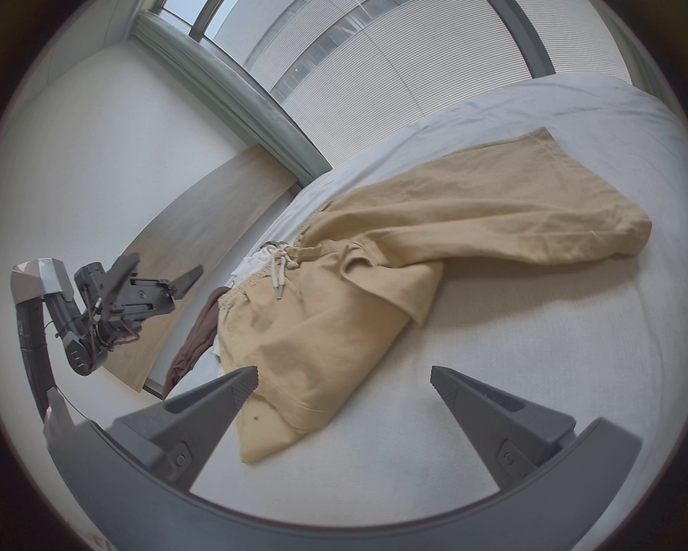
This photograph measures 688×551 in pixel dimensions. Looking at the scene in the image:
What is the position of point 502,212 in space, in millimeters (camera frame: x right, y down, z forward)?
(117, -47, 105)

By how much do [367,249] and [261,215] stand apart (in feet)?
3.599

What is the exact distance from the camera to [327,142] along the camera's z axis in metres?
1.043

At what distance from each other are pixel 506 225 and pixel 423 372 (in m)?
0.102

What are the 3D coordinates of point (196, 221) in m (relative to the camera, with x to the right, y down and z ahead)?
(-0.731, -0.274, 0.761)

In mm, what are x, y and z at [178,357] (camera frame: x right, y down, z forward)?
(-418, 207, 352)

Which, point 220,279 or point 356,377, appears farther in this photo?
point 220,279

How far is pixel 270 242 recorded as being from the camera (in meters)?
0.494

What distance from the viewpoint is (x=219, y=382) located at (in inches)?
2.52

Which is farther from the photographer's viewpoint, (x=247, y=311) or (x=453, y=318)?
(x=247, y=311)

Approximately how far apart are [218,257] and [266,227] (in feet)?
1.161

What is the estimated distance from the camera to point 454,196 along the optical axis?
6.60 inches

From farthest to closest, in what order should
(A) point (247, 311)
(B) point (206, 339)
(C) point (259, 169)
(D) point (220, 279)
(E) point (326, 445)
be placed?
1. (C) point (259, 169)
2. (D) point (220, 279)
3. (B) point (206, 339)
4. (A) point (247, 311)
5. (E) point (326, 445)

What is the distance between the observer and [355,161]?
30.99 inches

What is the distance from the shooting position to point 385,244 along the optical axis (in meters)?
0.138

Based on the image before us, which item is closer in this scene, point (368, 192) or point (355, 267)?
point (355, 267)

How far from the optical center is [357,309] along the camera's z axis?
4.97 inches

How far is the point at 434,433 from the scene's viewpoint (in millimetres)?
73

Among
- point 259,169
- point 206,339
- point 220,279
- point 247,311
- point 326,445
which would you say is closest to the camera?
point 326,445

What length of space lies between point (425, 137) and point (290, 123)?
0.954 metres

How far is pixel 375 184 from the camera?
0.959 ft

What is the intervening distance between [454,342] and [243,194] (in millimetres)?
1197

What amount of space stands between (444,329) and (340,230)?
16.9cm
